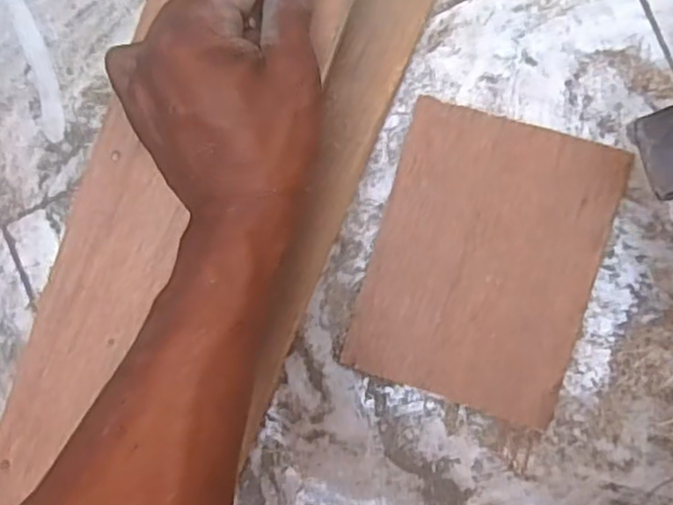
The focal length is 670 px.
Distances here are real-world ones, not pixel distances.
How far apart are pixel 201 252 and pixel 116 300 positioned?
0.10 meters

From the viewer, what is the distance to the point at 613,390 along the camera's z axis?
14.37 inches

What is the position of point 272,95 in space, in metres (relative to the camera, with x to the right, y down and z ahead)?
(-0.027, -0.066, 0.283)

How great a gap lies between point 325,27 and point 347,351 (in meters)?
0.18

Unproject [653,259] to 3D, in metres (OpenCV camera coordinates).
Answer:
(0.172, 0.004, 0.361)

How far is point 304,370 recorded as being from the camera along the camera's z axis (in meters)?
0.40

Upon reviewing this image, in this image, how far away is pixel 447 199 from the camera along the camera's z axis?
1.208 ft

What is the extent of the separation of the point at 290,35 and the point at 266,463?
247 mm

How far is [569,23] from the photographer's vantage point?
1.200 ft

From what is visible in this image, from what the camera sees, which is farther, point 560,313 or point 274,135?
point 560,313

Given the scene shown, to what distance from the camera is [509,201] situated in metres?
0.36

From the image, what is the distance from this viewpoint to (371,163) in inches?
15.19

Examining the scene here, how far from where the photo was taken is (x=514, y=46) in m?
0.37

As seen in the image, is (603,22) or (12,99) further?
(12,99)

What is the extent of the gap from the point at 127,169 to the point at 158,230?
0.117 feet

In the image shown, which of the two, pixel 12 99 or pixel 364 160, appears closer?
pixel 364 160

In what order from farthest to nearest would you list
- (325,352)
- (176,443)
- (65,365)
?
(325,352)
(65,365)
(176,443)

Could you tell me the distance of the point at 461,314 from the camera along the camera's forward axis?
1.209ft

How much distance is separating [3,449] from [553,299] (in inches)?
12.04

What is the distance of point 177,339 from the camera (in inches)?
9.93

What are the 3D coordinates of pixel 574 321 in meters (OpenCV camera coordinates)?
(0.129, 0.037, 0.358)

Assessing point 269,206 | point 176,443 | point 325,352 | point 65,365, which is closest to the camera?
point 176,443
